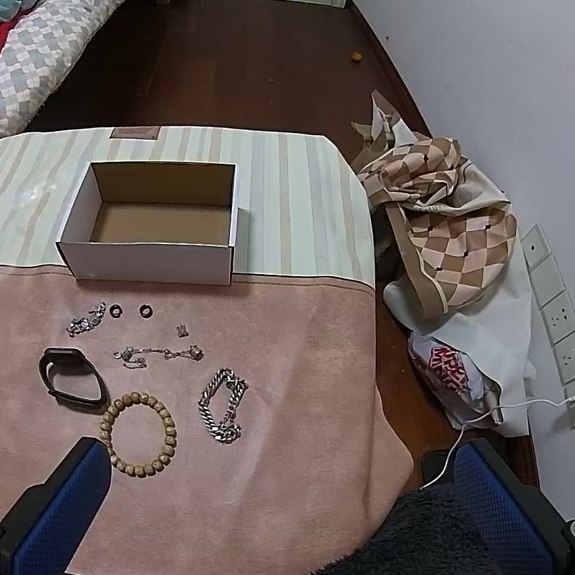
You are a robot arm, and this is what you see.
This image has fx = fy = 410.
### What does the tiny charm seen at (226, 429) measure lengthwise? Give it in inches. Round it. Just the number.
3

### Could a parallel gripper set to 0.9 inches close around the tiny charm seen at (226, 429)? (yes/no)
No

### Which one's further back, the cardboard box seen at (138, 220) or the tiny charm seen at (226, 429)?
cardboard box

